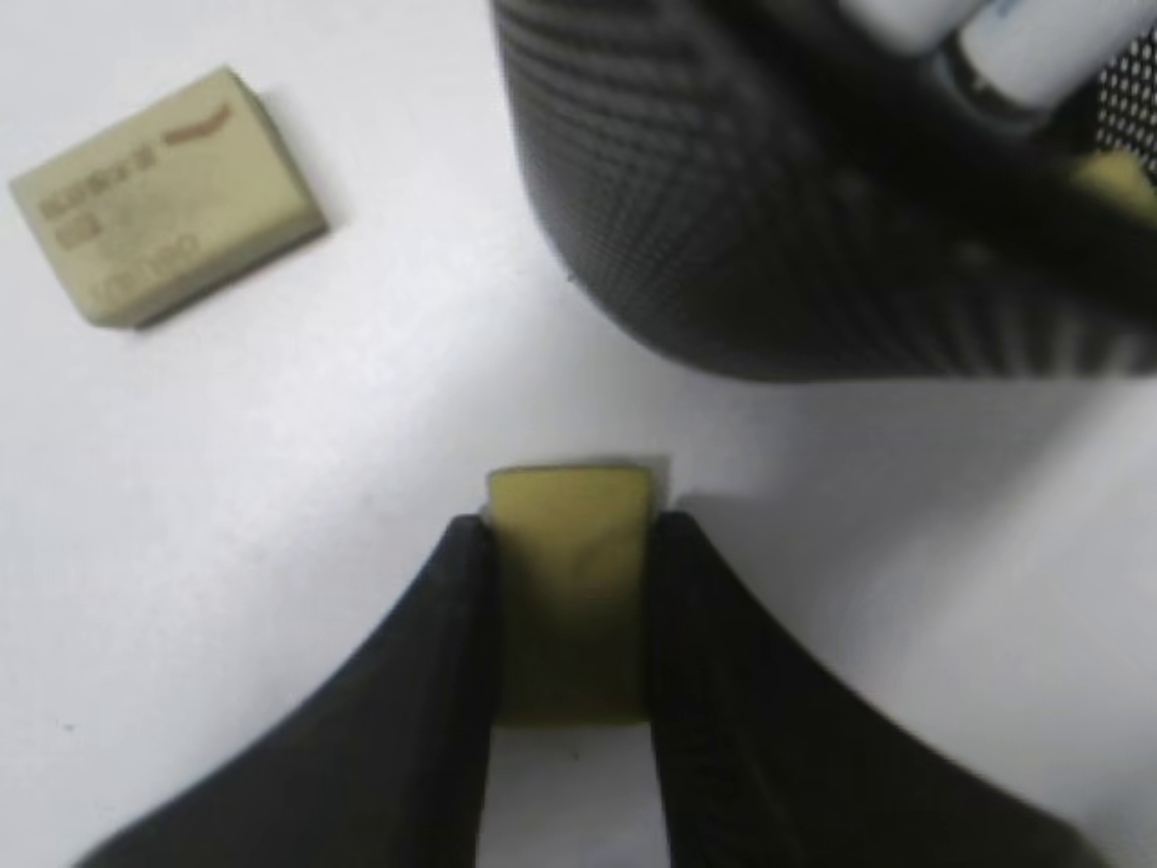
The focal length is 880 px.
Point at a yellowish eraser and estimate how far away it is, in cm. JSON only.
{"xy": [568, 577], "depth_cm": 11.2}
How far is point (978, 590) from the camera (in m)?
0.124
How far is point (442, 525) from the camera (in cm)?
12.2
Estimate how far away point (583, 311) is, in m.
0.122
